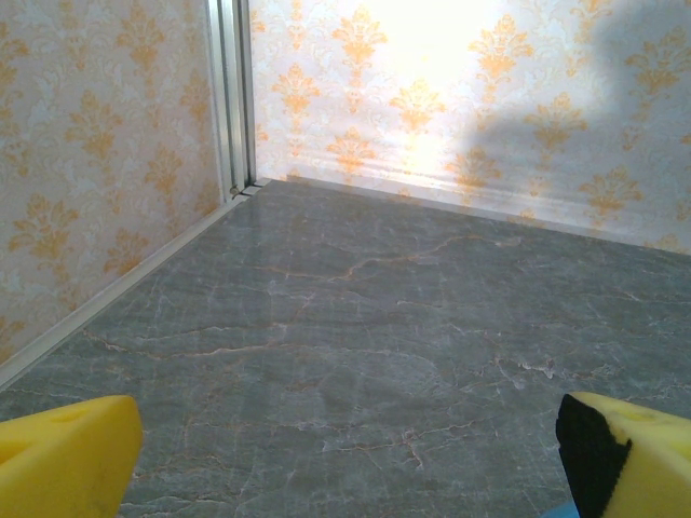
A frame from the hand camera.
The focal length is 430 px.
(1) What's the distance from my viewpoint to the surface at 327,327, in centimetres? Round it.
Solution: The surface at 327,327 sits about 29 cm away.
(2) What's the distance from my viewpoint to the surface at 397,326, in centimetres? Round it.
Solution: The surface at 397,326 sits about 30 cm away.
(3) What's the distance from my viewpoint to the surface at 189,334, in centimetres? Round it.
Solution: The surface at 189,334 sits about 28 cm away.
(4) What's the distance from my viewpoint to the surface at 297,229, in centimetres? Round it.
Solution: The surface at 297,229 sits about 41 cm away.
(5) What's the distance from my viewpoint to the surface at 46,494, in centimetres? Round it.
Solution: The surface at 46,494 sits about 7 cm away.
